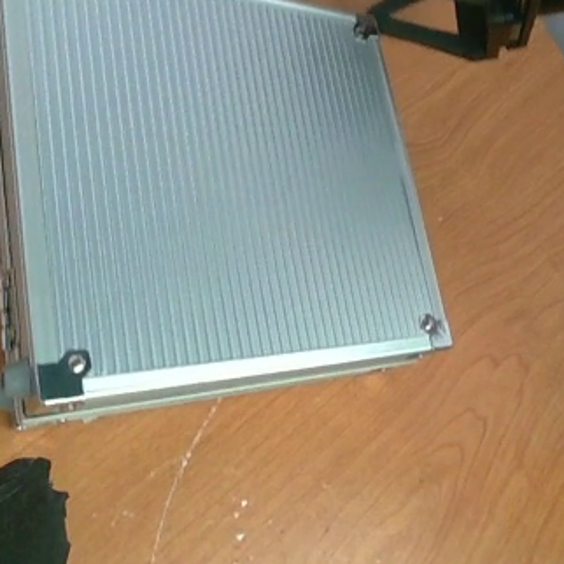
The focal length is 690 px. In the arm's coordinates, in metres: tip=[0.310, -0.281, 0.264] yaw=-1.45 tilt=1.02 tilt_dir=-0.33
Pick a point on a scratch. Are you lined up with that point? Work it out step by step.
Scratch: pixel (198, 435)
Where the gripper would land if it went straight down: (37, 550)
Gap right in the image ≈ 0.063 m
Gap up in the image ≈ 0.054 m
Image right, in the arm's axes = (cos(yaw), sin(yaw)) = (cos(-1.45), sin(-1.45)) = (0.121, -0.993)
Image up, in the arm's axes = (-sin(yaw), cos(yaw)) = (0.993, 0.121)
Move = gap right * image right + gap up * image up = 0.063 * (0.121, -0.993) + 0.054 * (0.993, 0.121) = (0.061, -0.056) m
Target = tip + move = (0.310, -0.281) + (0.061, -0.056) = (0.371, -0.337) m
Distance to move = sqrt(0.061^2 + (-0.056)^2) = 0.083 m
Lined up (within 0.02 m)? 0.083 >= 0.02, so no
